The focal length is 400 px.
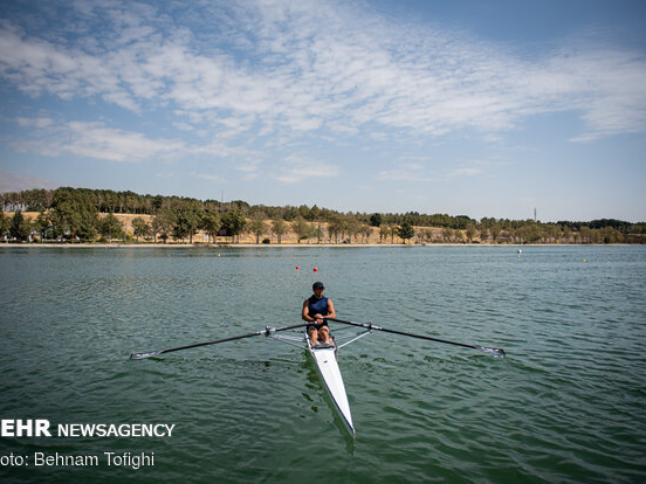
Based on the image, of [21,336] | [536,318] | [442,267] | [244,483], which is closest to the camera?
[244,483]

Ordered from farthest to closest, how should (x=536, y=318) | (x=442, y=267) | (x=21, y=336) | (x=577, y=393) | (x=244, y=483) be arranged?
(x=442, y=267)
(x=536, y=318)
(x=21, y=336)
(x=577, y=393)
(x=244, y=483)

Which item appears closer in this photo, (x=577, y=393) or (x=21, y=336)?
(x=577, y=393)

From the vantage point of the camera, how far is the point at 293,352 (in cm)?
1472

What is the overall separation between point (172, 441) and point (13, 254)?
282ft

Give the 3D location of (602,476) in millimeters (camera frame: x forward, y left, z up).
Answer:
(7126, -4910, -4135)

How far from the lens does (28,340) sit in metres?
15.7

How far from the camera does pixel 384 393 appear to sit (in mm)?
10845

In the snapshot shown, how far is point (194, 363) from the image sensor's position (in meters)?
13.4

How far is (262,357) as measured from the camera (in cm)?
1414

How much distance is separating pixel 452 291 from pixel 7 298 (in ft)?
101

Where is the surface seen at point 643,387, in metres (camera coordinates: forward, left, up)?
(11.23, -8.86, -4.04)

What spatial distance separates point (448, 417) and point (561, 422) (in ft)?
8.13

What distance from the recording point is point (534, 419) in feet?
30.7

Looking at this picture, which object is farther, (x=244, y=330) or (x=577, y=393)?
(x=244, y=330)

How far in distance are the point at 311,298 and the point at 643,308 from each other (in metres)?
21.9

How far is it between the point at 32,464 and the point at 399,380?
8.86m

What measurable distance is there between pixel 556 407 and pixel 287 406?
6.67m

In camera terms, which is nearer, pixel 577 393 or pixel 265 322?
pixel 577 393

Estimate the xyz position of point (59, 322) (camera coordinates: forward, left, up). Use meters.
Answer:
(19.19, 12.71, -3.88)

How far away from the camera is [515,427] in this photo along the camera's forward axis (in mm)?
8931

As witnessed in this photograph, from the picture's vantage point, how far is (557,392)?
10.9m

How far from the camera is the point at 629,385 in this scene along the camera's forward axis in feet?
37.4
